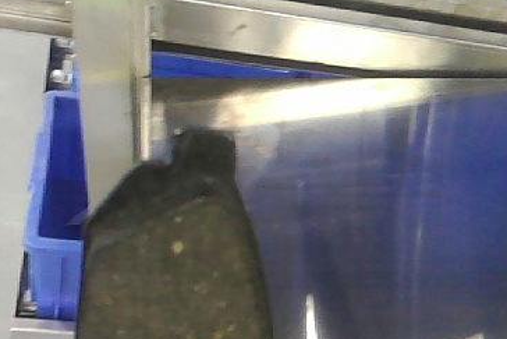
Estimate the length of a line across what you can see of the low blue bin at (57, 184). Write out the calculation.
Real span ≈ 34.2 cm
Edges: (47, 317), (65, 91)
Span in the image = sqrt((65 - 47)^2 + (317 - 91)^2) = 227 px
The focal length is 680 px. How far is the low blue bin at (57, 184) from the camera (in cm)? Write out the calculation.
Distance = focal length * real span / span in the image = 680 * 34.2 / 227 = 102.4 cm
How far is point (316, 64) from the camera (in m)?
0.623
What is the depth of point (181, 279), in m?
0.111
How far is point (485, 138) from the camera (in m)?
0.557
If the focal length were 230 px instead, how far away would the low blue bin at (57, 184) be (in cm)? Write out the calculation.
Distance = focal length * real span / span in the image = 230 * 34.2 / 227 = 34.7 cm
